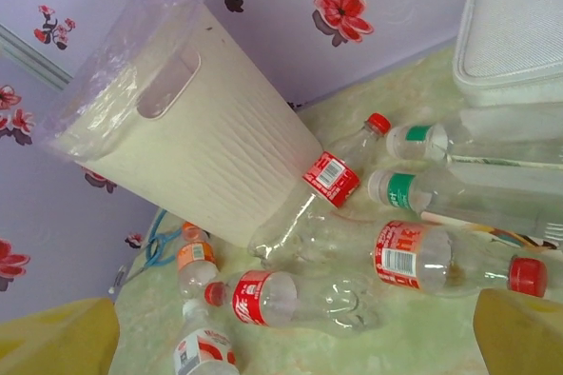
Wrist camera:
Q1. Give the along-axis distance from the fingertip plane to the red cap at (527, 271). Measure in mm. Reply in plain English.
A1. The approach-axis offset between the TCP and the red cap at (527, 271) is 142 mm.

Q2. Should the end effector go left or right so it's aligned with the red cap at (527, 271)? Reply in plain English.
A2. With respect to the fingers, the red cap at (527, 271) is located on the right.

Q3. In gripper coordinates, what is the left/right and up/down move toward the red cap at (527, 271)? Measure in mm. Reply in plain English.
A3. Aligning the claw with the red cap at (527, 271) in the gripper frame takes 173 mm to the right and 109 mm down.

